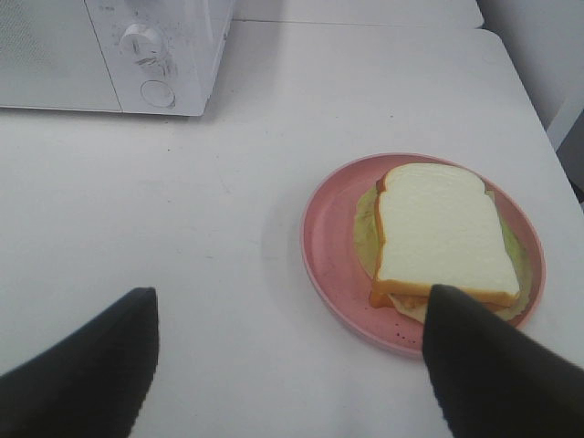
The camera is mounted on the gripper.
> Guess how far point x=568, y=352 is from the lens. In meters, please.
0.369 meters
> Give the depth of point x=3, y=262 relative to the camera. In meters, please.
0.412 meters
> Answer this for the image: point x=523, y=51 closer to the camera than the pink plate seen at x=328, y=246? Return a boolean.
False
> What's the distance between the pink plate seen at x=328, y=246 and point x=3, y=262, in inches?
11.5 inches
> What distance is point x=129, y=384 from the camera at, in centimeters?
9.9 centimeters
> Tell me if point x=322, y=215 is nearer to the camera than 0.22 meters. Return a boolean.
False
